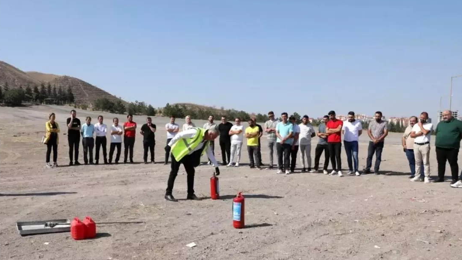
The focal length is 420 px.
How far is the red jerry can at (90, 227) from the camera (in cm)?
681.2
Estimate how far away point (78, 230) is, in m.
6.742
